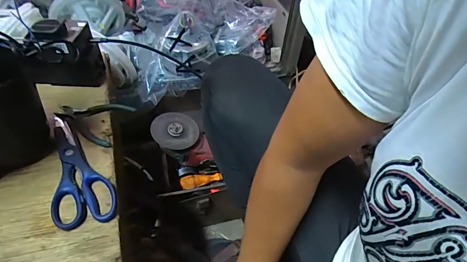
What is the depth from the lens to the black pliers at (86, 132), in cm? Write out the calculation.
Opposite edges: (60, 108), (136, 109)
Real size across the view ≈ 11.6 cm
Apparent size = √((136 − 60)² + (109 − 108)²) = 76 px
Focal length ≈ 320 px
Distance = focal length × real size ÷ apparent size = 320 × 11.6 ÷ 76 = 48.8 cm
